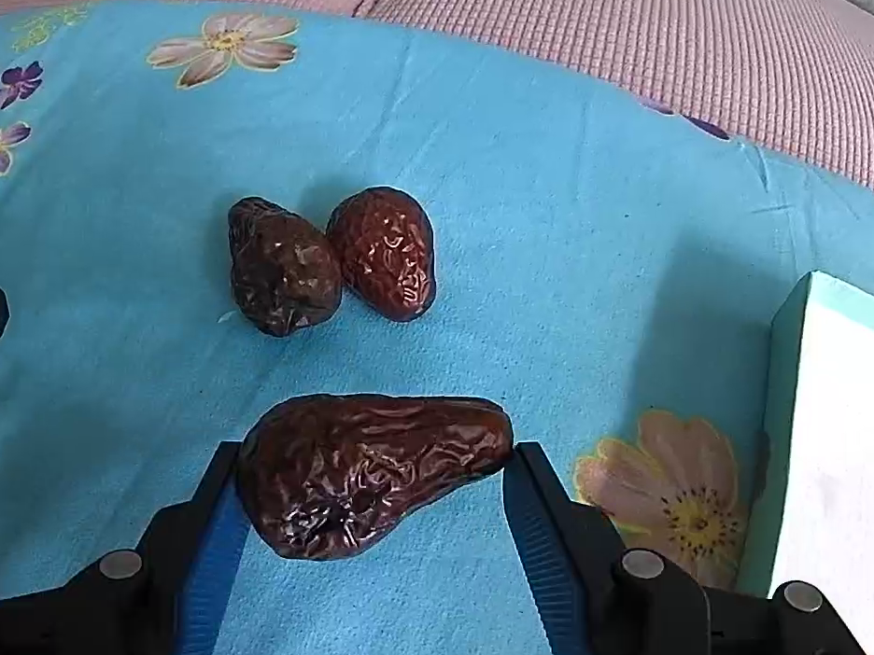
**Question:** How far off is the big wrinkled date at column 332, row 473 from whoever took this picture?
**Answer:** 9.8 cm

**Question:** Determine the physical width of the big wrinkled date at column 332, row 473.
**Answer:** 2.9 cm

